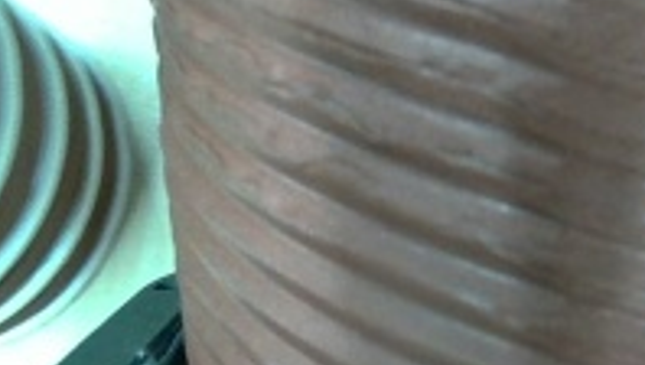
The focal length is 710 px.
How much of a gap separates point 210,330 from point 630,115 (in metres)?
0.041

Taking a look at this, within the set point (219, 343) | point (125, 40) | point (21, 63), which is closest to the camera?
point (219, 343)

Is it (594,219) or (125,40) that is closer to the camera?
(594,219)

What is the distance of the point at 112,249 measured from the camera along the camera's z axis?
186 mm

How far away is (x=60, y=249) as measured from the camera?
17.2 cm

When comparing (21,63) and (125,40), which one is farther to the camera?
(125,40)

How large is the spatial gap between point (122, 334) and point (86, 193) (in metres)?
0.099

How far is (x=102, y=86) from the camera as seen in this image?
0.635 ft

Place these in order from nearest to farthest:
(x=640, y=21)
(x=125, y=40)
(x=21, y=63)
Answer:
1. (x=640, y=21)
2. (x=21, y=63)
3. (x=125, y=40)

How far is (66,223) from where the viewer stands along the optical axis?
0.170 metres

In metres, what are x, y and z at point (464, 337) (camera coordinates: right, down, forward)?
(0.010, 0.011, 0.048)

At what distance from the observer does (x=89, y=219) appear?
0.177m

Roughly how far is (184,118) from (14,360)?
0.147 meters

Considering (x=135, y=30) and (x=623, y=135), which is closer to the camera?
(x=623, y=135)

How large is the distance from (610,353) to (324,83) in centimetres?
2.7

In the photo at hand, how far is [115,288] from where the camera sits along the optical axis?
183 mm

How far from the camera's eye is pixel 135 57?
198 mm

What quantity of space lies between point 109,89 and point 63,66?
2.0 centimetres

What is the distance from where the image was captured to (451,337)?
0.048m

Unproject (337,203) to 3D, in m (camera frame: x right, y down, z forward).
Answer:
(0.001, 0.002, 0.051)

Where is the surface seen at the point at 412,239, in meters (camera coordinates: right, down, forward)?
(0.006, 0.004, 0.048)

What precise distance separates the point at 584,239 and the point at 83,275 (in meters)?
0.158

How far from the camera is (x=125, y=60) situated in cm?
19.9
